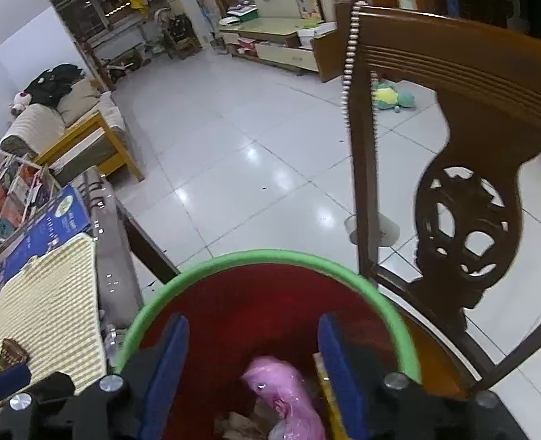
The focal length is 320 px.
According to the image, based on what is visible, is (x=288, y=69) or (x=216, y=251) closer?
(x=216, y=251)

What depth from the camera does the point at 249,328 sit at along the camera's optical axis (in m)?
0.334

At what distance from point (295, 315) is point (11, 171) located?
1.890m

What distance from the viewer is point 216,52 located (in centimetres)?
393.2

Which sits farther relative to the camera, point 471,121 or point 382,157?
point 382,157

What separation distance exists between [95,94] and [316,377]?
11.520ft

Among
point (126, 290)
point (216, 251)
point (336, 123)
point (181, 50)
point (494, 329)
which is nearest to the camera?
point (126, 290)

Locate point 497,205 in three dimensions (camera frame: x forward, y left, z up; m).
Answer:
(0.296, -0.255, 0.020)

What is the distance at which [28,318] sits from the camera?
0.401 meters

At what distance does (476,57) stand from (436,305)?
1.221 feet

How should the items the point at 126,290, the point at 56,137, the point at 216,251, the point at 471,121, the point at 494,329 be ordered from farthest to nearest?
the point at 56,137
the point at 216,251
the point at 494,329
the point at 126,290
the point at 471,121

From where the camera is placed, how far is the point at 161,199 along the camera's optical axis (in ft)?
6.087

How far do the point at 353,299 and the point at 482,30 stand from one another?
0.281 metres

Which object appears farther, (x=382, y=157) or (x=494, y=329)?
(x=382, y=157)

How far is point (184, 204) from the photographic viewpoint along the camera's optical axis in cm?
174.9

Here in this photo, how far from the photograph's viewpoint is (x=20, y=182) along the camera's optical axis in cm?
138.5

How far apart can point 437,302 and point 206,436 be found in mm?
385

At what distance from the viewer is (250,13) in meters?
2.974

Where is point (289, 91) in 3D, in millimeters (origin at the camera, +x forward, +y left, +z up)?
(2328, -154, 983)

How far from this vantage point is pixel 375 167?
1.526 ft

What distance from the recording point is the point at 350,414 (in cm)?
7.5

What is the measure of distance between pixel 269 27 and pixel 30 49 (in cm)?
260.4

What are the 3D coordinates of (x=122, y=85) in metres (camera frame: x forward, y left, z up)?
(4.645, 2.435, 2.293)
